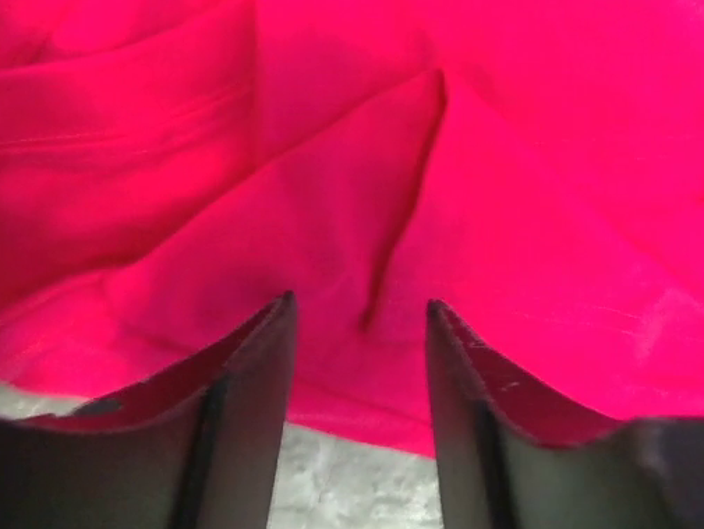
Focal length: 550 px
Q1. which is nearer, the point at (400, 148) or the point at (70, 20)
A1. The point at (70, 20)

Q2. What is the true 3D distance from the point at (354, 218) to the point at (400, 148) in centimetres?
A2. Roughly 2.4 cm

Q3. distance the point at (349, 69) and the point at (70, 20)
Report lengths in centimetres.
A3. Roughly 6.5 cm

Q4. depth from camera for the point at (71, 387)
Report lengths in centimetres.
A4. Roughly 16.1 cm

